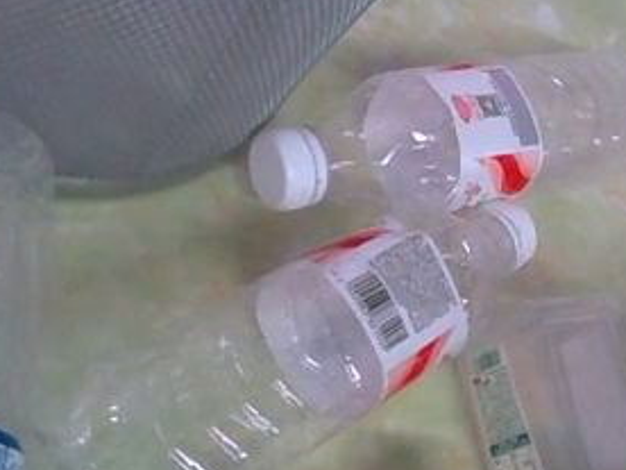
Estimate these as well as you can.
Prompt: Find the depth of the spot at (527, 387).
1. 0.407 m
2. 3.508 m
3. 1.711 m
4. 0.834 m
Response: 1. 0.407 m

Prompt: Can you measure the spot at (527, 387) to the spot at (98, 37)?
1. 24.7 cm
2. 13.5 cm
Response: 1. 24.7 cm

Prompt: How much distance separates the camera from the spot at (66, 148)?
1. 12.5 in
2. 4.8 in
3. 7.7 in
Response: 1. 12.5 in

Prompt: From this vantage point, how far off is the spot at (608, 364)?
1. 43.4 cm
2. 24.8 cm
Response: 1. 43.4 cm

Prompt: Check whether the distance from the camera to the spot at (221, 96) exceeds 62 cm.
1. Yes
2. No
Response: 2. No

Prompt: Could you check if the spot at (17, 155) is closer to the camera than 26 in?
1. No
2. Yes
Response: 2. Yes

